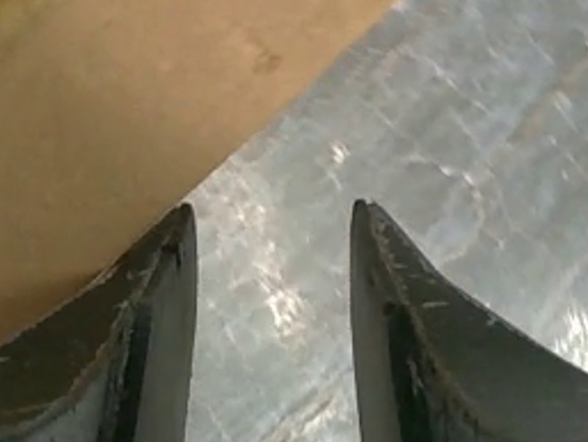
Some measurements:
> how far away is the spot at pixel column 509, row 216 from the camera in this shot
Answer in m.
0.253 m
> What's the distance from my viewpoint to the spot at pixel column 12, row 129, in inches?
4.8 in
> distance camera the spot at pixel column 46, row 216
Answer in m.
0.122 m
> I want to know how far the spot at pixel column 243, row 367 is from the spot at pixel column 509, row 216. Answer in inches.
3.4 in
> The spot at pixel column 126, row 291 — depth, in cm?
10.7 cm
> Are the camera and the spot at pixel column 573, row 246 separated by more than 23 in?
no
